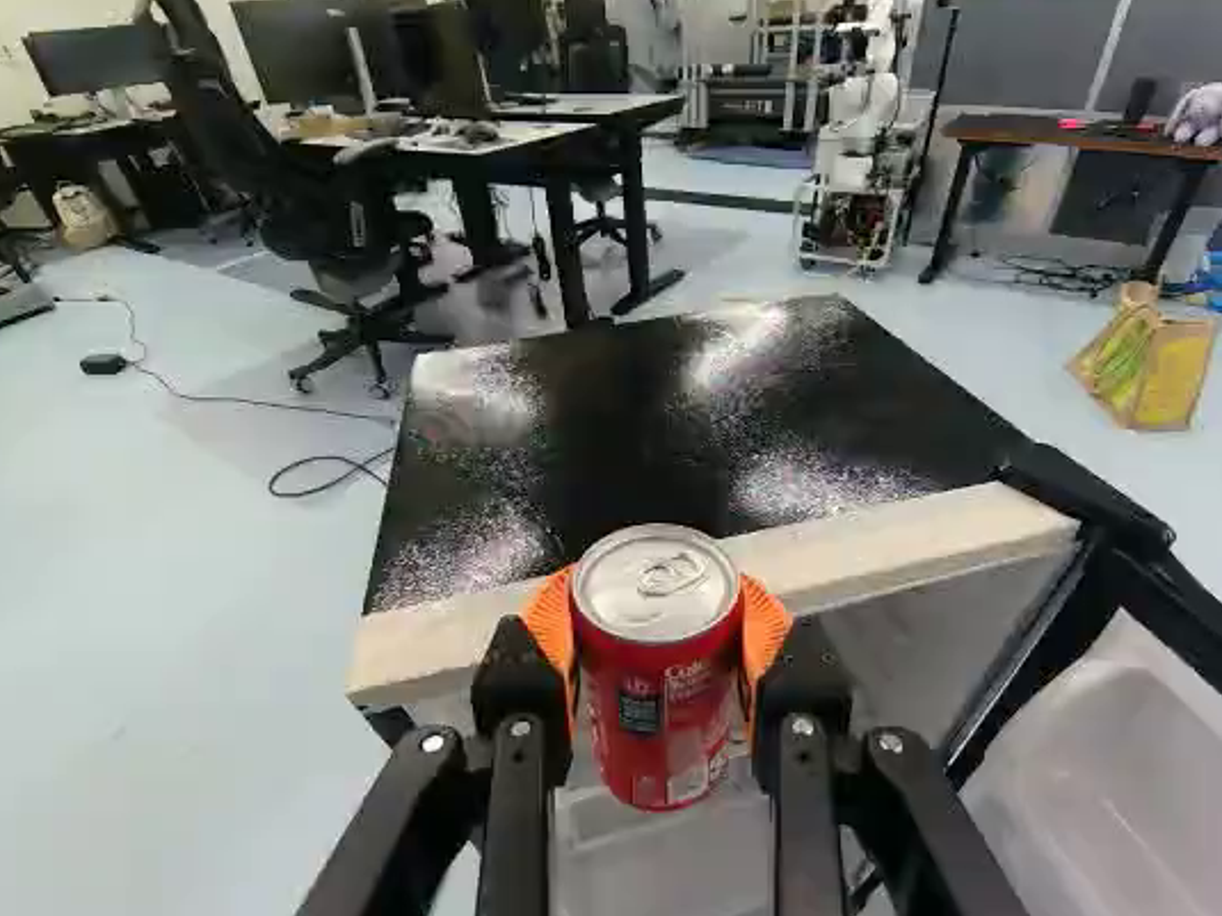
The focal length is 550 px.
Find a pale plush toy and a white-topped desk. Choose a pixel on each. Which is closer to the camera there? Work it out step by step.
Pale plush toy: pixel (1202, 113), depth ≈ 193.8 cm
White-topped desk: pixel (476, 147), depth ≈ 170.1 cm
Comparison: 170.1 < 193.8
Closer: white-topped desk
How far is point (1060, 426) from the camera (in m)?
1.799
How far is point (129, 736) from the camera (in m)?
1.097
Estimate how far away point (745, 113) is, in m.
4.930
